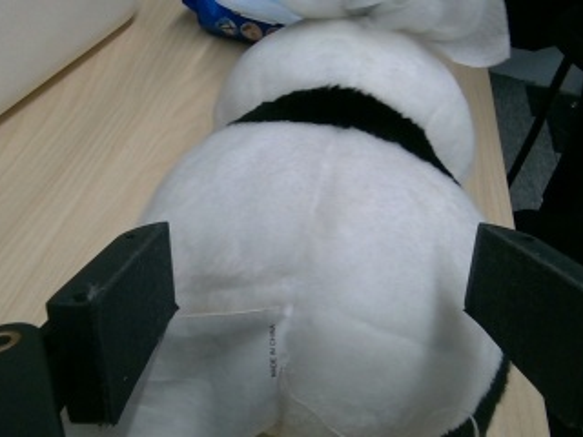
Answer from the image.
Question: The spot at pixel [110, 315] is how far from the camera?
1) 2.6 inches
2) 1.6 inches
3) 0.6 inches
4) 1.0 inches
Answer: 1

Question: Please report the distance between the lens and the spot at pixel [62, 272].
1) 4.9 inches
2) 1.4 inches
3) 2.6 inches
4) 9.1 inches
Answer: 4

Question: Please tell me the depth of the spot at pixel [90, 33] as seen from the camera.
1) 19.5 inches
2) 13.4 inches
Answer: 2

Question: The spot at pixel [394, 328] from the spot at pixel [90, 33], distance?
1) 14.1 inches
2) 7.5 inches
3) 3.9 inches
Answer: 1

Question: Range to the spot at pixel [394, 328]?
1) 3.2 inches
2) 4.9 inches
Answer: 2

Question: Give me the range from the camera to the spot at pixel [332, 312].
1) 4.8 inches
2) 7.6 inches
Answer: 1

